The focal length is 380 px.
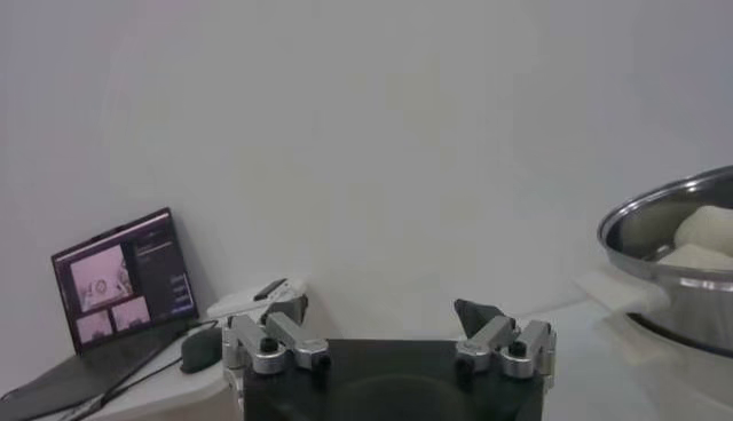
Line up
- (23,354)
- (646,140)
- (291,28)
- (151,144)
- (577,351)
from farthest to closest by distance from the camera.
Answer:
(23,354), (151,144), (291,28), (646,140), (577,351)

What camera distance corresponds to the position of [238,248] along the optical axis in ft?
2.685

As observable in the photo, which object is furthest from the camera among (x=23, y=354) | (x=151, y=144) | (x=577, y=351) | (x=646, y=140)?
(x=23, y=354)

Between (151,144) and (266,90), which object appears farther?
(151,144)

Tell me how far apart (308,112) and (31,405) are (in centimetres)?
70.5

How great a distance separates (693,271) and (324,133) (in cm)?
59.6

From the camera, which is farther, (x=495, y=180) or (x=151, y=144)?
(x=151, y=144)

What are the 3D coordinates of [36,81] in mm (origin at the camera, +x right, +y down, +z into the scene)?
(-753, -295, 846)

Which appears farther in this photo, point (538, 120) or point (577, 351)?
point (538, 120)

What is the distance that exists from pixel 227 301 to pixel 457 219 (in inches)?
19.97

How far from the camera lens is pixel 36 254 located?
92.9 centimetres

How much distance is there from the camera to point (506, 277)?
71.9 cm

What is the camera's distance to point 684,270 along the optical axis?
0.295 m

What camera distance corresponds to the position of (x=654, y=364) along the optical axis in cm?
34.1

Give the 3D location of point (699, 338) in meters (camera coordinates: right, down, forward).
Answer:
(0.270, 0.103, 0.304)

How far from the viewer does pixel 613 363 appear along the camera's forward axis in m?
0.528

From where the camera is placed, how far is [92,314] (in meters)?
0.868

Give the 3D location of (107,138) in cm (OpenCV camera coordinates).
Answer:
(-58.3, -16.3, 83.3)

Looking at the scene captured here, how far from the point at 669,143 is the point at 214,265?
0.903 meters

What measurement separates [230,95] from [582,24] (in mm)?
653

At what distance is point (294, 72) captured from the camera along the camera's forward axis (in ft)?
2.389

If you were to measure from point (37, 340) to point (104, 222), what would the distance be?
1.414 feet

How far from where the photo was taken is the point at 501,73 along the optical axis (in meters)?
0.657
